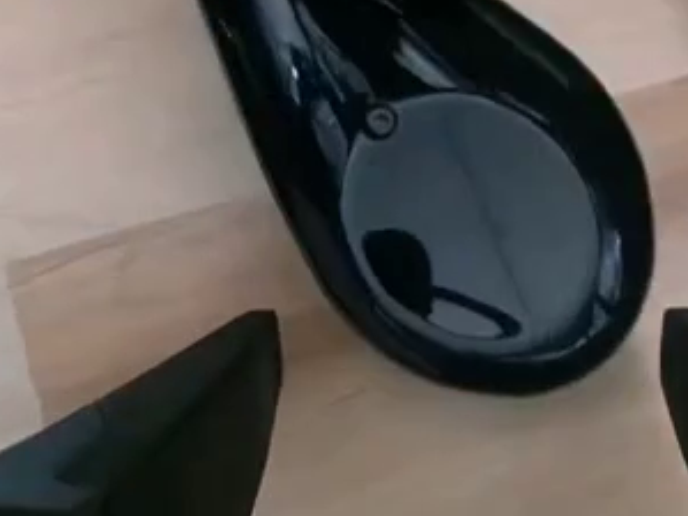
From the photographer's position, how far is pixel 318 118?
9.6 centimetres

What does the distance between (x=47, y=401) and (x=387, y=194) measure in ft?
0.19

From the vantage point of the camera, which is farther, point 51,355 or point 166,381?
point 51,355

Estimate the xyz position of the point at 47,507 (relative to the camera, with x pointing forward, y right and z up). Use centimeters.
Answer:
(5.9, -2.2, -1.9)

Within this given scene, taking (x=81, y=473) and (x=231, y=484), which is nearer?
(x=81, y=473)

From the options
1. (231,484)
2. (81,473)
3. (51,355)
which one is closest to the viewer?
(81,473)

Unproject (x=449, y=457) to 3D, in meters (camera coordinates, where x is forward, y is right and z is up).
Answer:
(0.113, 0.016, -0.030)

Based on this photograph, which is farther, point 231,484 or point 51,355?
point 51,355

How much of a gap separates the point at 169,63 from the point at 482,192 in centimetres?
5.2

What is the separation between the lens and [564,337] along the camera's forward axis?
0.334ft

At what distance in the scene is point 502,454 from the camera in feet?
0.37

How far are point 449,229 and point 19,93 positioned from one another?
6.7 centimetres

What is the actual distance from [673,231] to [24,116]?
0.10 meters

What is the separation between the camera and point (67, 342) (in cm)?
11.2

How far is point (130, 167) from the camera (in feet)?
0.37

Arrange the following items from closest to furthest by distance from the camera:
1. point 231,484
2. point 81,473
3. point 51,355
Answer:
point 81,473
point 231,484
point 51,355

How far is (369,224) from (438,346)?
0.02 metres

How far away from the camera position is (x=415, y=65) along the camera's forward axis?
0.10 meters

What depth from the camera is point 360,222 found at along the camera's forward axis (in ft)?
0.33

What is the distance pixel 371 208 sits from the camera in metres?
0.10

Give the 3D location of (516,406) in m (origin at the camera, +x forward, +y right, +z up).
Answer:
(0.114, 0.027, -0.023)

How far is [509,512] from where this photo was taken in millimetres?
113

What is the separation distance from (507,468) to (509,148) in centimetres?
4.9
